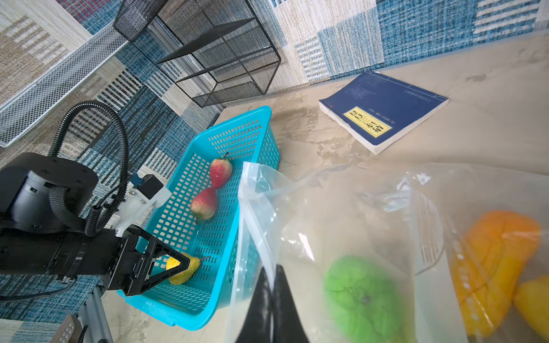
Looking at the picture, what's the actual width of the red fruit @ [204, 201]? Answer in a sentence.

Width-wise, the red fruit @ [204, 201] comes in at 6.7 cm.

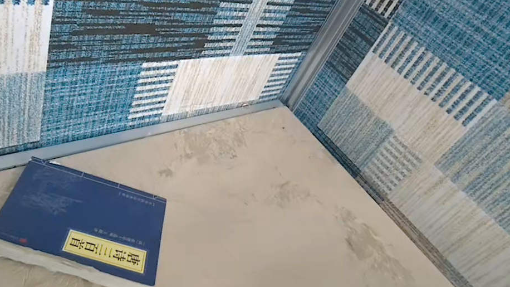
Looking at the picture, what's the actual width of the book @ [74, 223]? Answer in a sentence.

Width-wise, the book @ [74, 223] comes in at 12.5 cm.

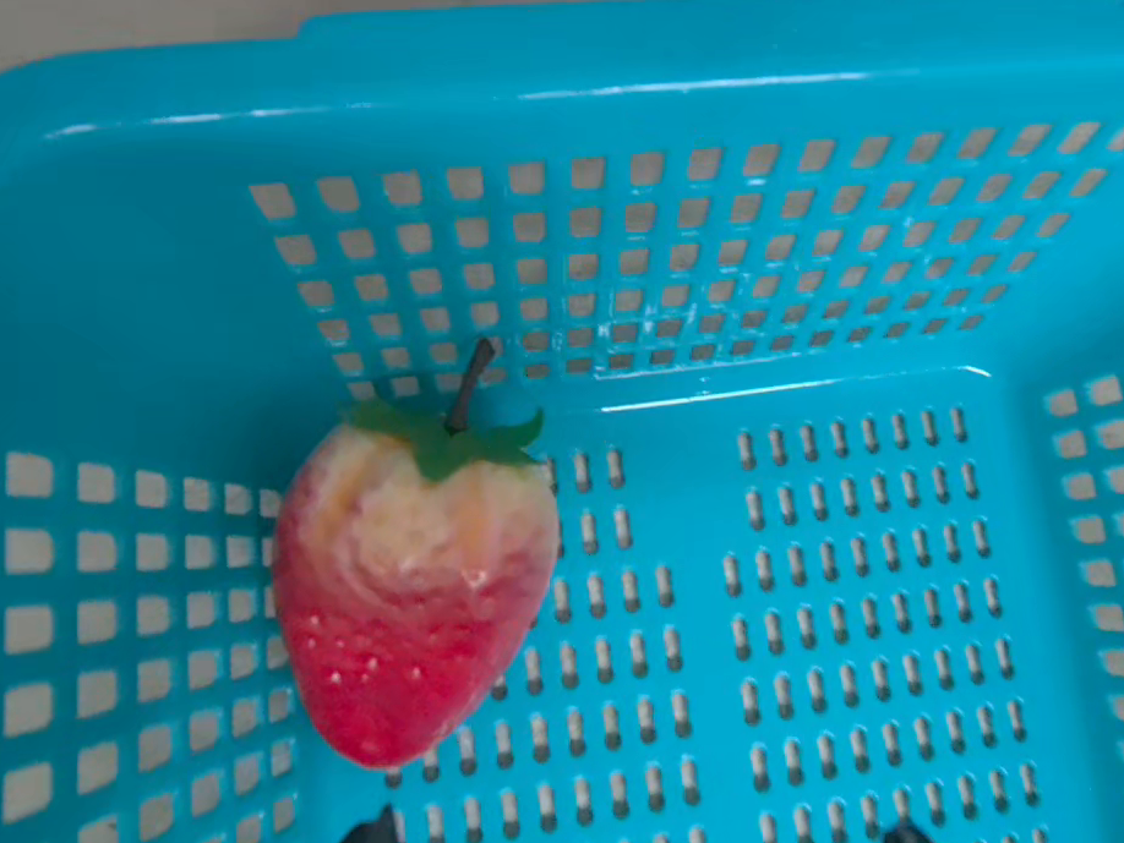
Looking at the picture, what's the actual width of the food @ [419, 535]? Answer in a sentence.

Width-wise, the food @ [419, 535] comes in at 6.1 cm.

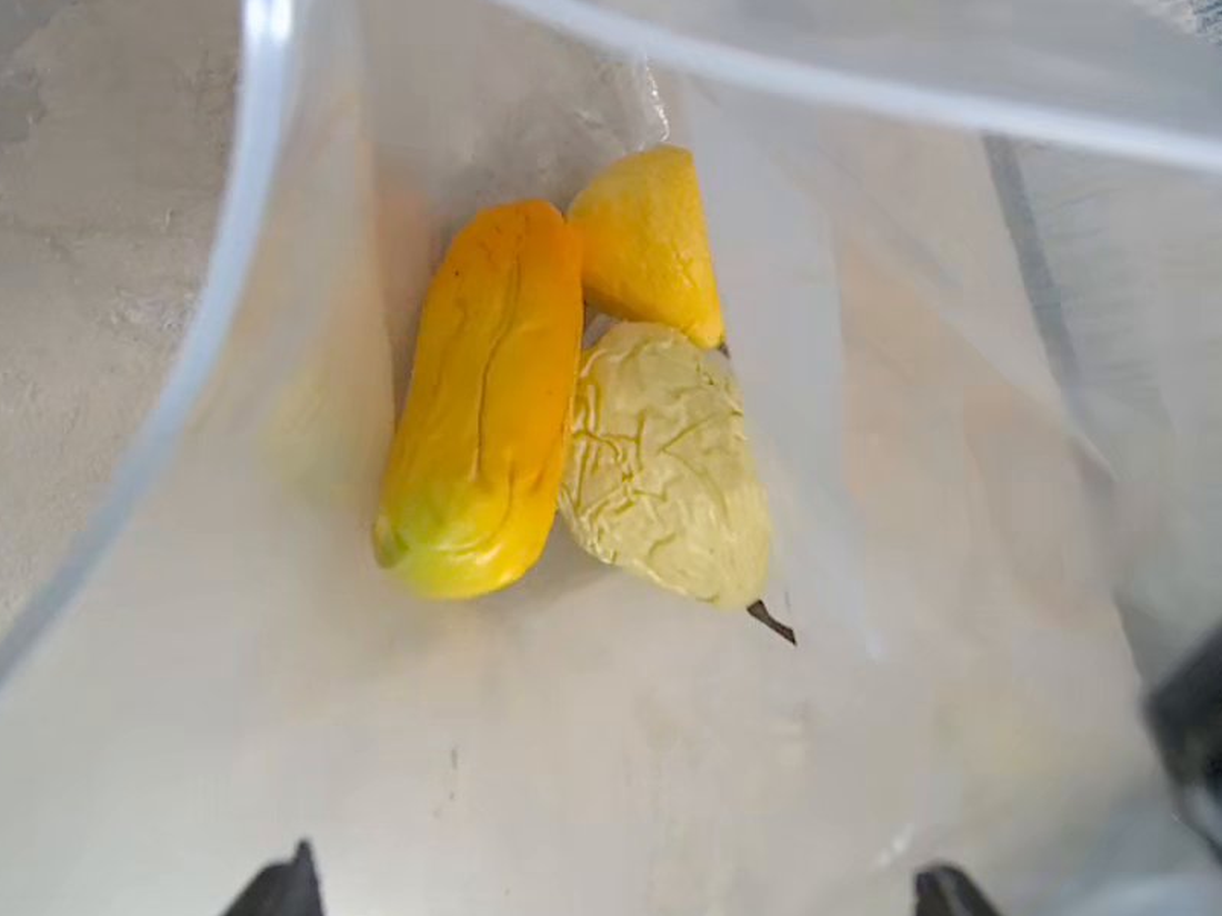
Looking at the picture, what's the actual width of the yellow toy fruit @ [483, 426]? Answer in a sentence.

Width-wise, the yellow toy fruit @ [483, 426] comes in at 4.2 cm.

